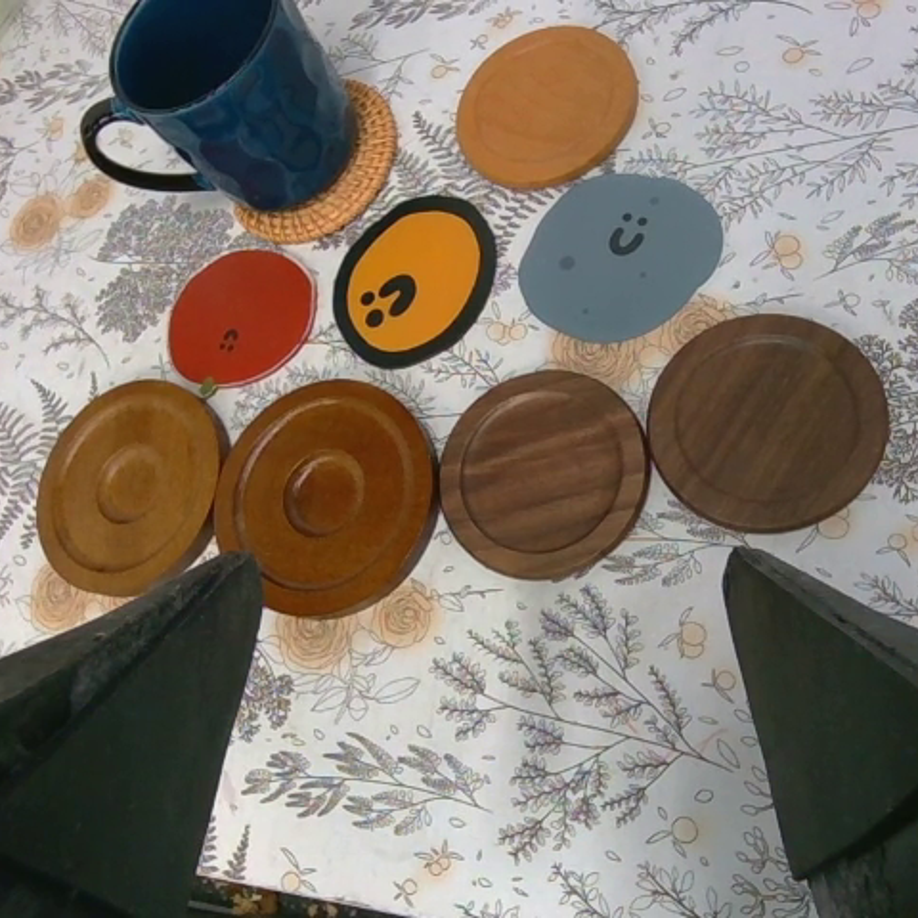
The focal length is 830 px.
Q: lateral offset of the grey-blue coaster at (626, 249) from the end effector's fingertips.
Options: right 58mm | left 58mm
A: right 58mm
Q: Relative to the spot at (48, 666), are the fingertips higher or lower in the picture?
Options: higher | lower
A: higher
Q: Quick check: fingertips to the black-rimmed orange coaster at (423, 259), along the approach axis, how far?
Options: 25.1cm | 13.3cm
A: 25.1cm
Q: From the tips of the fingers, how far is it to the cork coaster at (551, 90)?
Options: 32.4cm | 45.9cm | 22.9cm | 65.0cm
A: 32.4cm
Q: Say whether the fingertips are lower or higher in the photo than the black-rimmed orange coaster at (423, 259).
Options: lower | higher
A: lower
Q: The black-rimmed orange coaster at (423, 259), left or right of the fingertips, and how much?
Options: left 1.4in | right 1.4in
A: left 1.4in
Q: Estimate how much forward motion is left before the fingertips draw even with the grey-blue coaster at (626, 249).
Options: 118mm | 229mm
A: 229mm
